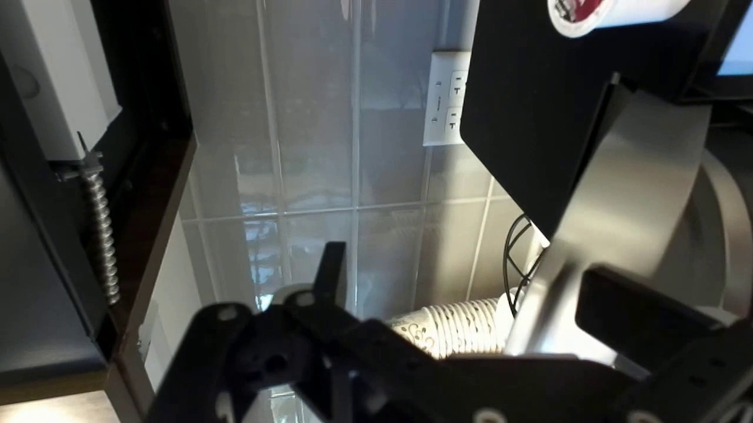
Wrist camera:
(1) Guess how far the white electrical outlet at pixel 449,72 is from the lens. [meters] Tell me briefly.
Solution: Maybe 0.535m.
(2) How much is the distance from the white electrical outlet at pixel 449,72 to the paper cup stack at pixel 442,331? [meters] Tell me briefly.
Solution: Estimated: 0.352m.
